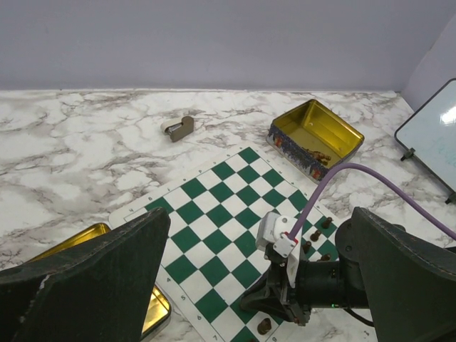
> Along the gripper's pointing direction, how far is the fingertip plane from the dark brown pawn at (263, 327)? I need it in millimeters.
36
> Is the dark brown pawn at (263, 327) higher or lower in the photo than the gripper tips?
lower
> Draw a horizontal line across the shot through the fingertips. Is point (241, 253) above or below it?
below
